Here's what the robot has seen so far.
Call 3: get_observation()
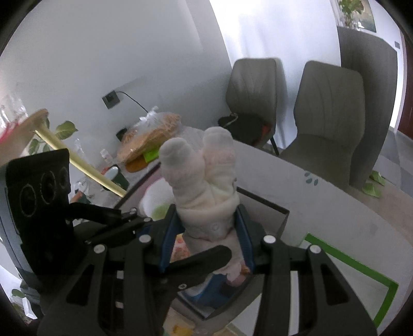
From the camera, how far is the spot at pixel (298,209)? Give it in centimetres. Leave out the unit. 31.4
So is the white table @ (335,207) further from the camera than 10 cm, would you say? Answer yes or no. Yes
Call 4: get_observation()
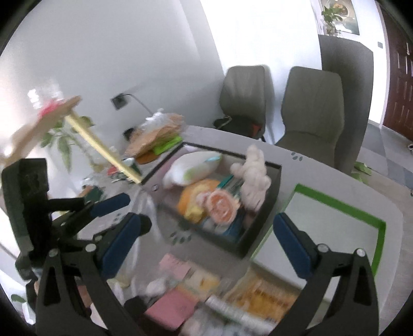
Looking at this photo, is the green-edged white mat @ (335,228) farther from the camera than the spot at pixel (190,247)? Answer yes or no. No
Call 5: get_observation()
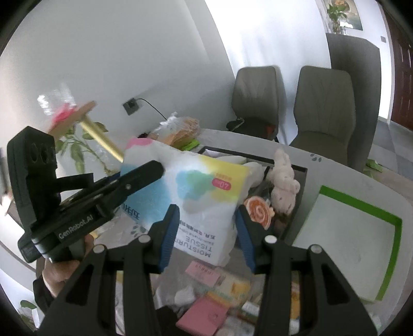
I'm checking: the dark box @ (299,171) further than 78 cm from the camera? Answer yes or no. No
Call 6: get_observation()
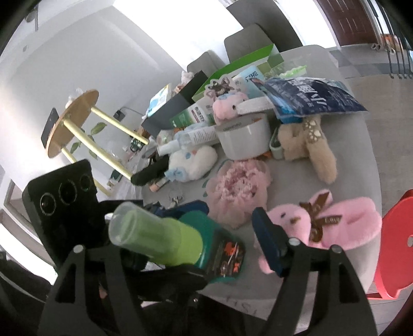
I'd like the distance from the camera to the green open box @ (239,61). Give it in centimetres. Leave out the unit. 47.0
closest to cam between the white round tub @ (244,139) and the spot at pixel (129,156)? white round tub @ (244,139)
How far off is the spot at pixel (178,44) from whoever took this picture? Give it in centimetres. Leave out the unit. 128.4
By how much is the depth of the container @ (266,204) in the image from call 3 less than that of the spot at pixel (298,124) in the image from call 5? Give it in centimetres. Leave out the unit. 73.5
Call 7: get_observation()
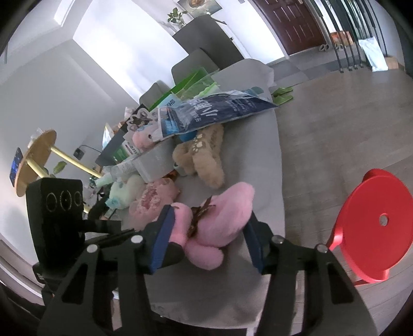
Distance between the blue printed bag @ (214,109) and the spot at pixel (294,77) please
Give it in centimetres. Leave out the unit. 200.9
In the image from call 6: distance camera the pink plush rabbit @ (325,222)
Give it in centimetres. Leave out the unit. 9.6
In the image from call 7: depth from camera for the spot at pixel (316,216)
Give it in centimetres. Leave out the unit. 65.5
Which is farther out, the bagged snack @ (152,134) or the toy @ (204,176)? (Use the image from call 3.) bagged snack
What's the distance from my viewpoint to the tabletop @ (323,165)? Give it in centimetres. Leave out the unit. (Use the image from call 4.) 41.5
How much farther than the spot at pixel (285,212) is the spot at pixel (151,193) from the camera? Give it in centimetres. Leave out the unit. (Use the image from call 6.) 29.0
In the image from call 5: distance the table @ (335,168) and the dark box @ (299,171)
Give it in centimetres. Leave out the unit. 21.1
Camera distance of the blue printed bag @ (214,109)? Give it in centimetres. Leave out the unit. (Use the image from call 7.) 21.0
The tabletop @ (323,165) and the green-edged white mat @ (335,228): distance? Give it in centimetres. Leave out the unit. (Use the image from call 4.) 23.8
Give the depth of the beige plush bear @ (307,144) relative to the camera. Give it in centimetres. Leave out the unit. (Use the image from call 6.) 14.4
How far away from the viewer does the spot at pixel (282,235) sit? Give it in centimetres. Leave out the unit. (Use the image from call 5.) 23.9
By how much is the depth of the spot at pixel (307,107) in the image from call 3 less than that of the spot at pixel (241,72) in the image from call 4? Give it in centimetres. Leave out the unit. 32.6
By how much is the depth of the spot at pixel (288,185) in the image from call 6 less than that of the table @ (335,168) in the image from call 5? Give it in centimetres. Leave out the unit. 21.5
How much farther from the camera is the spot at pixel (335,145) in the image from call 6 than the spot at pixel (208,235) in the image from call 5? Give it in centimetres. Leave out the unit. 2.1
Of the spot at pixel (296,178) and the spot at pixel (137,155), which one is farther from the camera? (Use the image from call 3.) spot at pixel (137,155)
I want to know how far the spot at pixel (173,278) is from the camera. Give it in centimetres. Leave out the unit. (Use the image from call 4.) 30.3
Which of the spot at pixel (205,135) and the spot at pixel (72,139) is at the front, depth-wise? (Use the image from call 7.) spot at pixel (205,135)
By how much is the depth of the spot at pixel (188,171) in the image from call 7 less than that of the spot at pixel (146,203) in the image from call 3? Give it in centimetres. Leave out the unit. 5.8
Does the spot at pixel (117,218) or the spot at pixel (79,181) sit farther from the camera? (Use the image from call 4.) spot at pixel (79,181)
